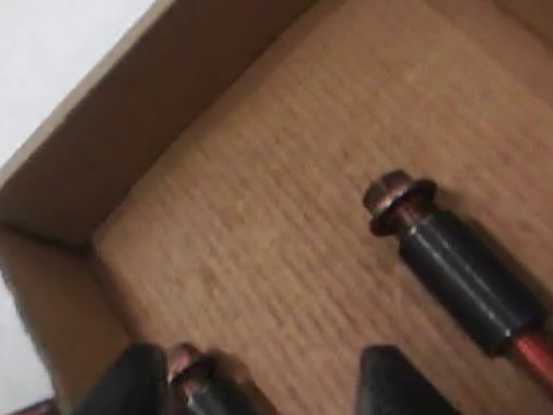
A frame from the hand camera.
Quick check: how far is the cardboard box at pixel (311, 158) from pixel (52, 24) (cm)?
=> Close to 14.0 centimeters.
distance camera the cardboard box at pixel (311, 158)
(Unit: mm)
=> It's about 230 millimeters away.
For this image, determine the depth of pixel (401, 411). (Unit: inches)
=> Looks like 3.7 inches.
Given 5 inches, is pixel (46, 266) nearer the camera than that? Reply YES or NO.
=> NO.
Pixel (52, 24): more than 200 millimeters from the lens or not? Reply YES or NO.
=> YES.
